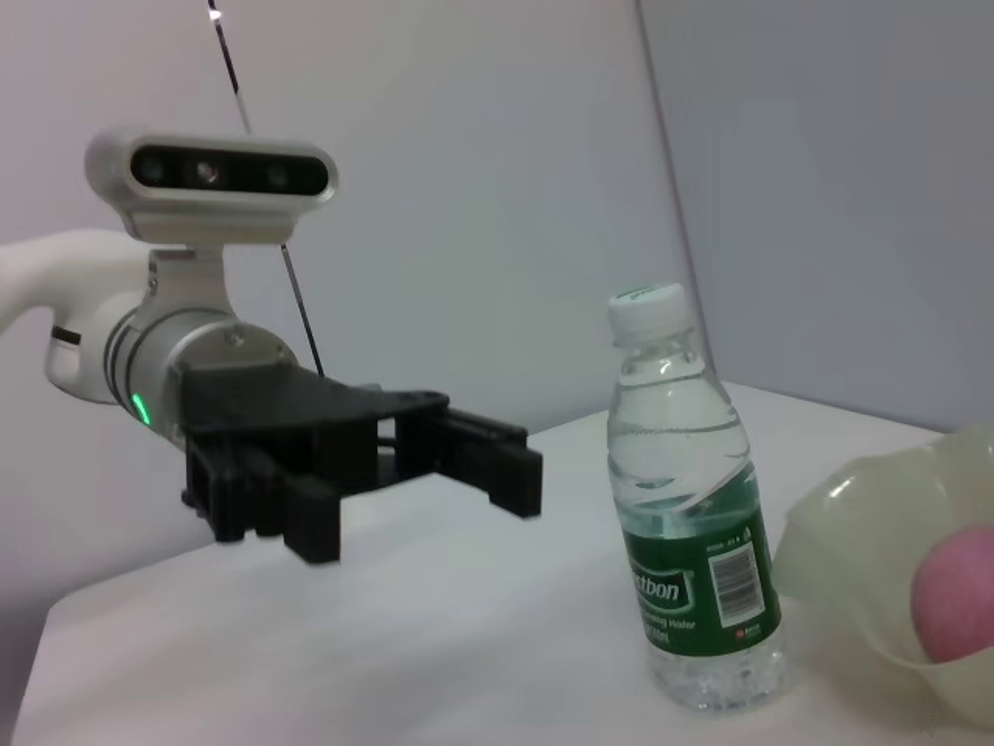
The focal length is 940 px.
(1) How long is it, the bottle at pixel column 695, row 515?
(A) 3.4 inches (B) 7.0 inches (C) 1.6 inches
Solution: (B) 7.0 inches
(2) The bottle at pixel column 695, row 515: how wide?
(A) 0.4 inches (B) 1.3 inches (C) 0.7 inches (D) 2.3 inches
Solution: (D) 2.3 inches
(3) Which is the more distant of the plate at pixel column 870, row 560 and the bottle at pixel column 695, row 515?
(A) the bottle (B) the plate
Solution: (B) the plate
